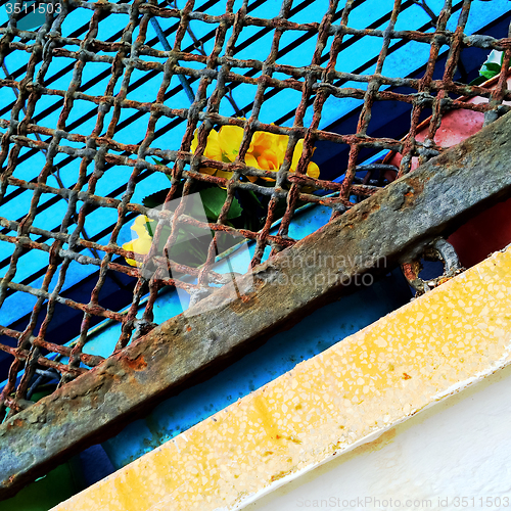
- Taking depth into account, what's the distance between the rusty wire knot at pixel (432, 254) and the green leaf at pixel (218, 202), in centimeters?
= 21.5
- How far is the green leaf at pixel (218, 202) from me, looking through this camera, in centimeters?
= 68.5
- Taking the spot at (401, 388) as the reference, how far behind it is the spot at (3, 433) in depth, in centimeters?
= 8.3
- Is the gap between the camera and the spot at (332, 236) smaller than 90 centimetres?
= Yes
